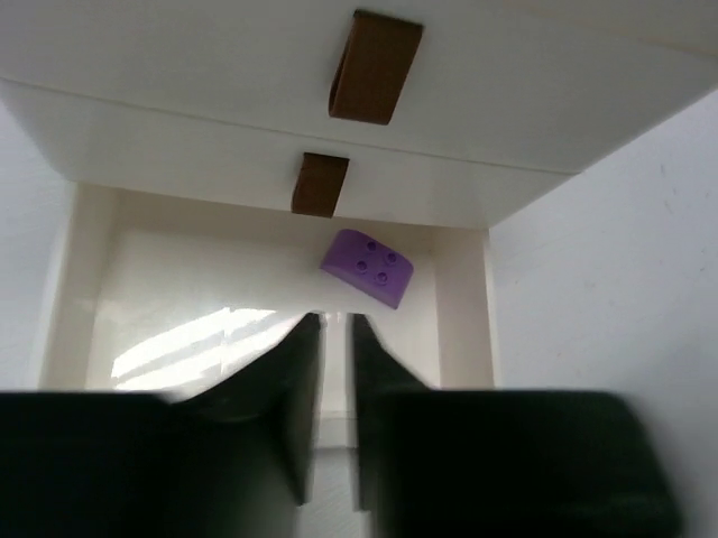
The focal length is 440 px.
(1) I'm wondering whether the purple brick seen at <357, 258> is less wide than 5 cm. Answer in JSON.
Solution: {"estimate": true}
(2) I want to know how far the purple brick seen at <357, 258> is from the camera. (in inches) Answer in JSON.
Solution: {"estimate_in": 11.9}
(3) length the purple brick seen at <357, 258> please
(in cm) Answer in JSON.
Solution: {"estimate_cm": 6.1}
